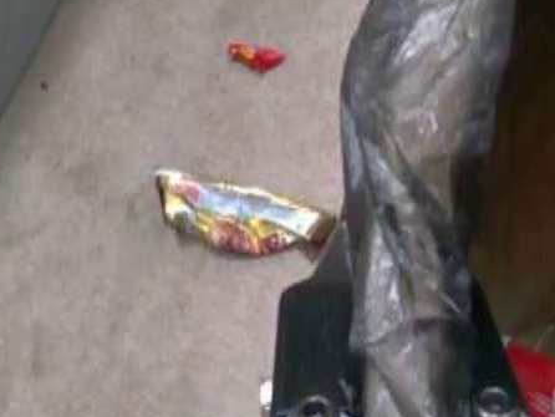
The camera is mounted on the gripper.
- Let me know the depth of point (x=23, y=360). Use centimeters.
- Roughly 64.8cm
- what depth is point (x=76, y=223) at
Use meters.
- Roughly 0.747m
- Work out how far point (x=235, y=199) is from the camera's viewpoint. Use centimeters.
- Roughly 70.5cm
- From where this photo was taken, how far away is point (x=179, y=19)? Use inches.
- Roughly 38.0in
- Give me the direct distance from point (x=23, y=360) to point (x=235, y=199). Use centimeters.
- Roughly 26.0cm
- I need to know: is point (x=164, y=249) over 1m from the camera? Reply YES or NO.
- NO
